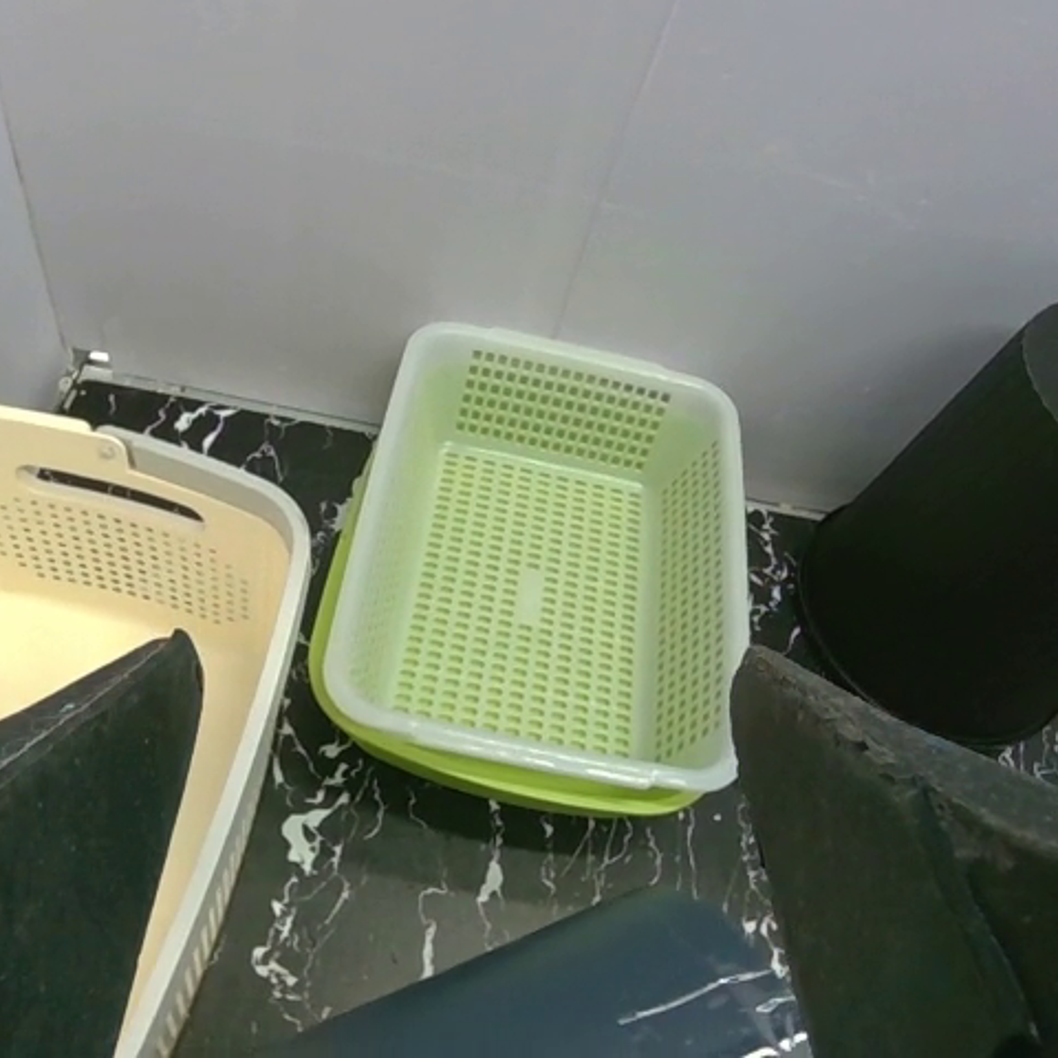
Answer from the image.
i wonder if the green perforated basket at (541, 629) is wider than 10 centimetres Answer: Yes
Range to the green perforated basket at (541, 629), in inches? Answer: 28.3 inches
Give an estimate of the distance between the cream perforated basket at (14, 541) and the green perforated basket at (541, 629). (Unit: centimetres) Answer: 36.9 centimetres
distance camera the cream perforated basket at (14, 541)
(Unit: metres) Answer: 0.611 metres
